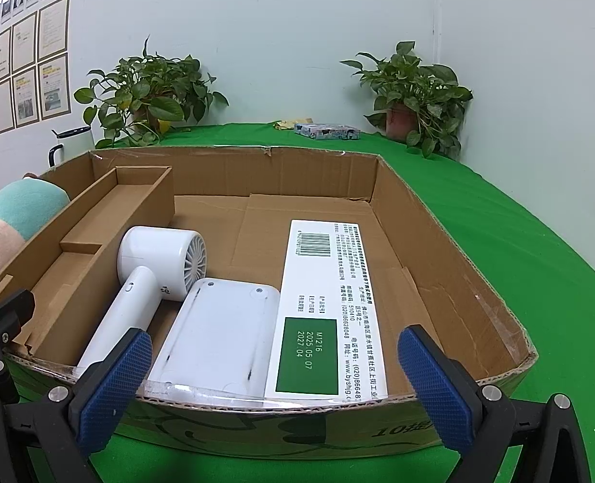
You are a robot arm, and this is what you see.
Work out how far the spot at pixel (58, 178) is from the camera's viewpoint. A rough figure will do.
302 millimeters
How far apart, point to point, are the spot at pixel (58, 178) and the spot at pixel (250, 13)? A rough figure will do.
1040 millimeters
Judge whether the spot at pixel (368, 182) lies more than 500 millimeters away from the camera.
Nope
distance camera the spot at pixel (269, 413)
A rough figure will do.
91 millimeters
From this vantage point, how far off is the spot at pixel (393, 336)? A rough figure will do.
212 millimeters
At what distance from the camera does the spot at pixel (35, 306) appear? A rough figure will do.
152 millimeters
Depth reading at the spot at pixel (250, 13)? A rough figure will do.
916 millimeters
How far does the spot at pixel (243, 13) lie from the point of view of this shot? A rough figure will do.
914 millimeters
